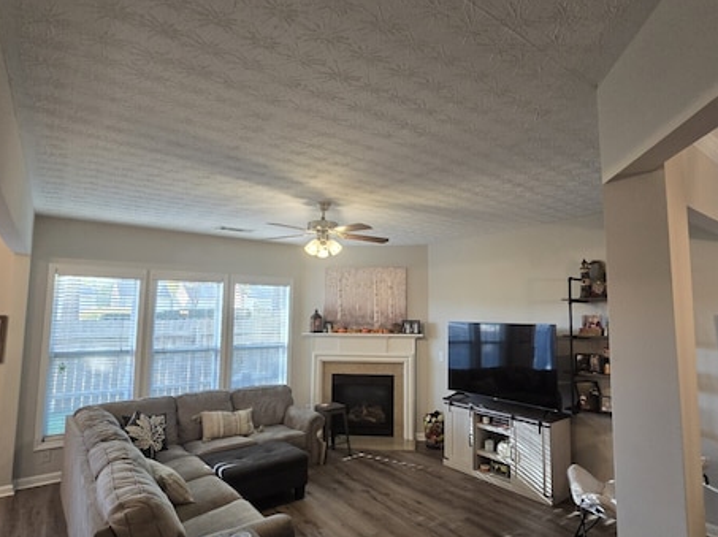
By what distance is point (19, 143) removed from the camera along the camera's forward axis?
104 inches

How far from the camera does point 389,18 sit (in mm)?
1480

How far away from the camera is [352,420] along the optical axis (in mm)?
5874

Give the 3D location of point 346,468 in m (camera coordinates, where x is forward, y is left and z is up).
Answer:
(4.82, 0.12, -2.26)

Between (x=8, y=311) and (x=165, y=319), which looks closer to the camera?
(x=8, y=311)

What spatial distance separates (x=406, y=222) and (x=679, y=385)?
3.32m

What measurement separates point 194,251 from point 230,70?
4.05 meters

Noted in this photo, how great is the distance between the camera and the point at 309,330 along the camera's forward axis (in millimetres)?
6170

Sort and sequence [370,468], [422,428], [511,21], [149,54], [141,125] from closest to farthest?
[511,21] → [149,54] → [141,125] → [370,468] → [422,428]

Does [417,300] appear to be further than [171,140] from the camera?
Yes

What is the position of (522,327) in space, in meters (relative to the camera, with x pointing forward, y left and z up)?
(4.38, -1.73, -0.62)

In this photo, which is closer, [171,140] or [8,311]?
[171,140]

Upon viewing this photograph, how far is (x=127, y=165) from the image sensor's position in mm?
3071

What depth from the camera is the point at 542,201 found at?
373 centimetres

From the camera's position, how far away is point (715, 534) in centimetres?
315

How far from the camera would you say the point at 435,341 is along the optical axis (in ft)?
19.1

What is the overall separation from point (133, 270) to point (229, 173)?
2660mm

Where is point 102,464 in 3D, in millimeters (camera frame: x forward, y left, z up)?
(2634, 1506, -1167)

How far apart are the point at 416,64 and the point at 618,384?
1.64 m

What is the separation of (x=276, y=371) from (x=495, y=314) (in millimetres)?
3067

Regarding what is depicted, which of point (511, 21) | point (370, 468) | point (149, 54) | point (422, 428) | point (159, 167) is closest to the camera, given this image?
point (511, 21)

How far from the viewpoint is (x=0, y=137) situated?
202cm

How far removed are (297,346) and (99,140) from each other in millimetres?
4033
